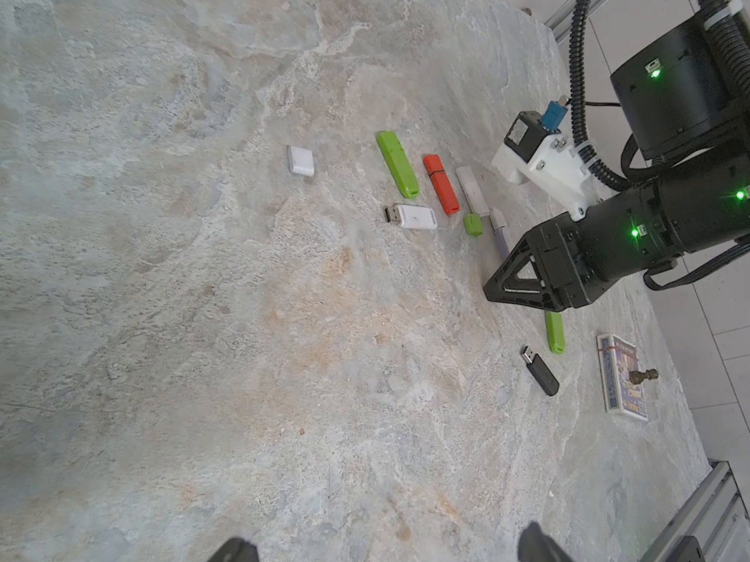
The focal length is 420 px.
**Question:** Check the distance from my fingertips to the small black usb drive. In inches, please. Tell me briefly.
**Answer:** Measured from the fingertips, the small black usb drive is 13.3in away.

